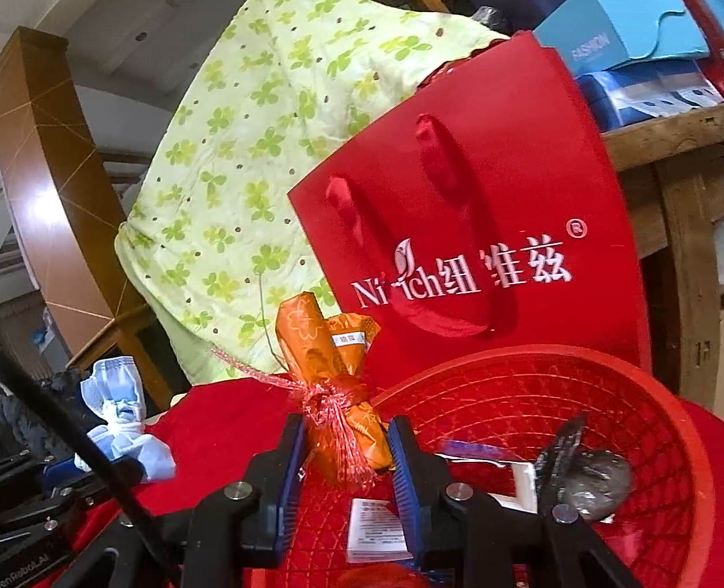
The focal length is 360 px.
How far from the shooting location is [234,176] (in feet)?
3.631

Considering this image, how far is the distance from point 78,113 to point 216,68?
0.889 meters

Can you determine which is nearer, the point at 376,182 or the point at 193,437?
the point at 376,182

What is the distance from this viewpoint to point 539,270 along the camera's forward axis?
0.243 m

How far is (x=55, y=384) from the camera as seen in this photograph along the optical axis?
93.5 centimetres

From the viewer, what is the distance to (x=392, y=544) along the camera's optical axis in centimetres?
16.5

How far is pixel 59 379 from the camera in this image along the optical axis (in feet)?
3.156

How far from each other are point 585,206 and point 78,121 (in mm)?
1986

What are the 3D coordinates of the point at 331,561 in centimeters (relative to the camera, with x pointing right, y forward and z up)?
(-1.7, 17.8, -16.8)

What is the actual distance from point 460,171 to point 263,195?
0.972m

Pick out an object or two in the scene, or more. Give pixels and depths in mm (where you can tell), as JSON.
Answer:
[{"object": "dark foil wad", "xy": [592, 477], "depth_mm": 139}, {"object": "basket", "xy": [685, 419]}, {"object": "mask", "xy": [124, 419], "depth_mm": 160}]

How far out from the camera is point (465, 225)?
27.1 cm

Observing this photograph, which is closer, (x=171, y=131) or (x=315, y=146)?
(x=315, y=146)

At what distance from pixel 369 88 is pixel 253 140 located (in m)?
0.594

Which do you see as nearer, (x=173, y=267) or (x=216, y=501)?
(x=216, y=501)

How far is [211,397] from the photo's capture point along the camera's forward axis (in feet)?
2.707

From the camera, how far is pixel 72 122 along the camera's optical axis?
44.57 inches

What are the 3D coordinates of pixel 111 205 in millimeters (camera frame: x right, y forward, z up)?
(-1099, 1265, 426)
